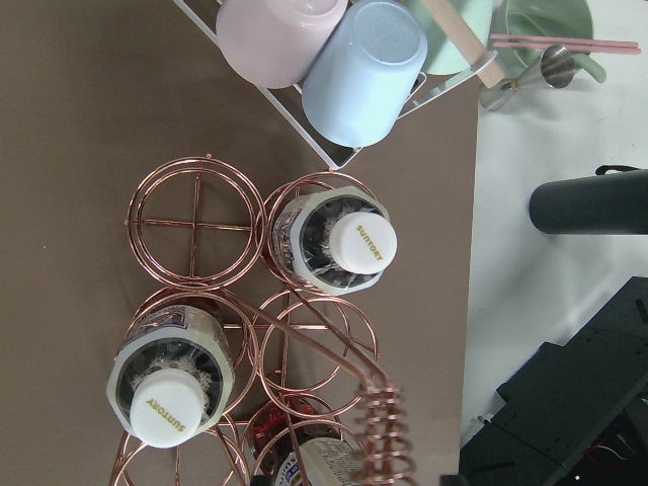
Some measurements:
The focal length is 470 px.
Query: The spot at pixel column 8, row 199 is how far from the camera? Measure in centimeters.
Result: 37.3 cm
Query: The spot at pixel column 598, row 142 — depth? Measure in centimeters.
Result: 66.5 cm
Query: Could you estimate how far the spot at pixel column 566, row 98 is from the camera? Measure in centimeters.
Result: 64.6 cm
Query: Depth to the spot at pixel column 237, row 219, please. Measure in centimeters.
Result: 42.6 cm
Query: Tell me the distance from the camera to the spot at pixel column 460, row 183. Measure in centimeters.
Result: 49.0 cm
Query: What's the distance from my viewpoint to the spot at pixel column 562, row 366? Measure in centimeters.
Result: 59.4 cm
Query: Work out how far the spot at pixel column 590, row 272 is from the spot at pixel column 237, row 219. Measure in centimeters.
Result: 52.1 cm
